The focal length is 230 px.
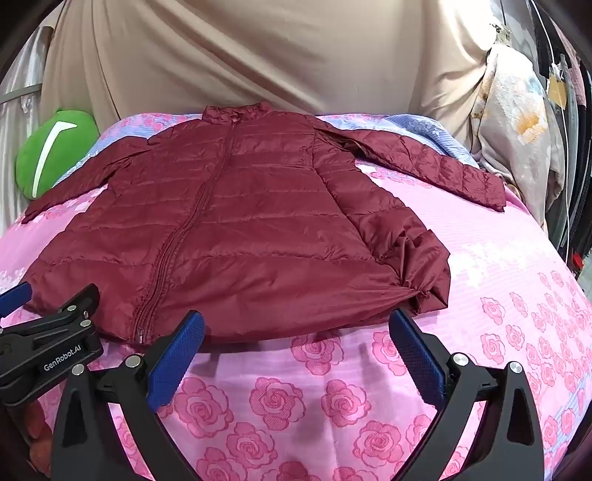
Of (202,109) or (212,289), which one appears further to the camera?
(202,109)

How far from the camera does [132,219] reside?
0.222m

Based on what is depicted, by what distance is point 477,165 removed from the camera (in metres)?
0.461

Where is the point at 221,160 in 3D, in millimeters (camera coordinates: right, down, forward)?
(-141, -163, 386)

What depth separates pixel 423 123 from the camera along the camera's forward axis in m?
0.500

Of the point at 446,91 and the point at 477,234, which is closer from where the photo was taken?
the point at 477,234

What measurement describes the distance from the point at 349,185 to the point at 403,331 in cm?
24.9

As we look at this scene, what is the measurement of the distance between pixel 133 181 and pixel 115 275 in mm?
270

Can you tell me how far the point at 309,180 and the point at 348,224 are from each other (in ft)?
0.390

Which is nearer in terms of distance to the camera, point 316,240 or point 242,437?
point 242,437

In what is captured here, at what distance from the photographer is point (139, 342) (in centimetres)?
11.3

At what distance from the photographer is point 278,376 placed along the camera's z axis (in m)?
0.130

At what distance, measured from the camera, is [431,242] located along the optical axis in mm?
169

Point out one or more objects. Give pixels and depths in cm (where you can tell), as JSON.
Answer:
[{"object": "green plush cushion", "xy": [51, 151]}, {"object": "pink rose bedspread", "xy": [500, 266]}, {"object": "maroon quilted jacket", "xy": [236, 229], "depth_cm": 20.7}]

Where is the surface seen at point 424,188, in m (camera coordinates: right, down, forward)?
(0.247, -0.118, 0.388)

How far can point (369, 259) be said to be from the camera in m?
0.196

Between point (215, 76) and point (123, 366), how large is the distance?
0.679 meters

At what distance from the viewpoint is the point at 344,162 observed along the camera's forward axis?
1.290ft
